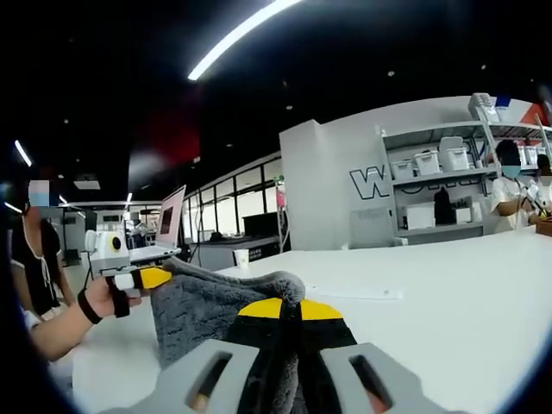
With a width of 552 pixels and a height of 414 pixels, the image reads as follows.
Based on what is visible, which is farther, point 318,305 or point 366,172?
point 366,172

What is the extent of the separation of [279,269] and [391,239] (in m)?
1.37

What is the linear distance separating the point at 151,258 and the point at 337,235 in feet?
7.89

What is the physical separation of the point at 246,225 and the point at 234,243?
1703 mm

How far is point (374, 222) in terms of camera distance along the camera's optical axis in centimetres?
176.8

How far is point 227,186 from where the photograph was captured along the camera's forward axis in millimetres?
4994

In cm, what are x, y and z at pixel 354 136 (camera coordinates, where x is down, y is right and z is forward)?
(-122.3, 105.8, 249.8)

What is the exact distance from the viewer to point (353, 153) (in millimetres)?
2537

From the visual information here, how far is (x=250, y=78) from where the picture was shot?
183.5 cm

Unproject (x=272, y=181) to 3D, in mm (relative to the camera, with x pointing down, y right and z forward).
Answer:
(-750, -301, 3968)

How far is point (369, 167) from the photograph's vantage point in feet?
7.91

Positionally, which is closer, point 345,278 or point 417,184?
point 345,278

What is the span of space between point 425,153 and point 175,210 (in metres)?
2.17

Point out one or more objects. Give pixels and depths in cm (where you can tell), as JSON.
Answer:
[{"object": "laptop", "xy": [164, 226], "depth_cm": 69.4}, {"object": "towel", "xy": [207, 307]}]

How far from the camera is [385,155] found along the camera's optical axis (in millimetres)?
1712

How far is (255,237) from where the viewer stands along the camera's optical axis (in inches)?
115.41

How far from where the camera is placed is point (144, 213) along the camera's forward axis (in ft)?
16.01
